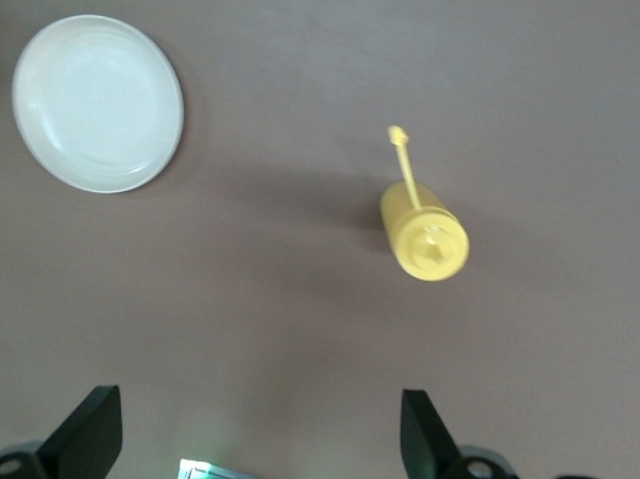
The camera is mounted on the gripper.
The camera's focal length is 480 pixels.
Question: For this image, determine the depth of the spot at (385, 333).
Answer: Roughly 623 millimeters.

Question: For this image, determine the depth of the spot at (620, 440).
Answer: Roughly 655 millimeters.

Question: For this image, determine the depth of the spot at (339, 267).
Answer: Roughly 600 millimeters.

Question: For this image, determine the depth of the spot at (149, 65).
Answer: Roughly 530 millimeters.

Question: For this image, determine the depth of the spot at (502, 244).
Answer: Roughly 583 millimeters.

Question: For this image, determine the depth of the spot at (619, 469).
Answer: Roughly 668 millimeters.

